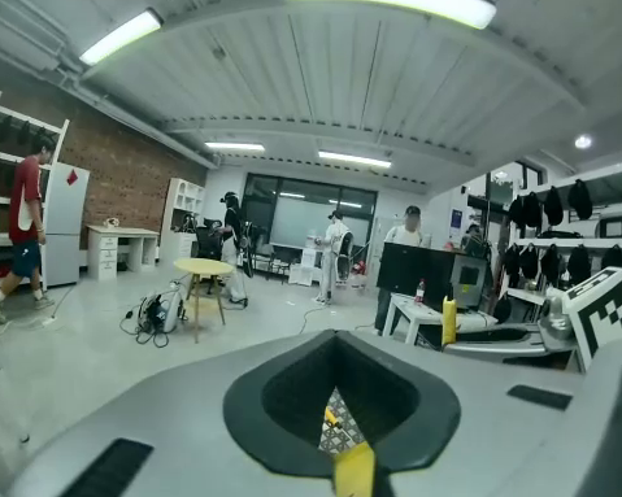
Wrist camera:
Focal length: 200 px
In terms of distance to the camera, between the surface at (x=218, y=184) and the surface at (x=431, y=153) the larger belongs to the surface at (x=218, y=184).
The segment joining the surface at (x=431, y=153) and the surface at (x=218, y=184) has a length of 4.90 meters.
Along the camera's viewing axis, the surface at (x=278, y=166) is 4.67 meters out.
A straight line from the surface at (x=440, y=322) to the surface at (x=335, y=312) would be 1.96 meters long.
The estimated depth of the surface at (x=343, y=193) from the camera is 4.68 meters.
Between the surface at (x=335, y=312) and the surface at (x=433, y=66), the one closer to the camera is the surface at (x=433, y=66).
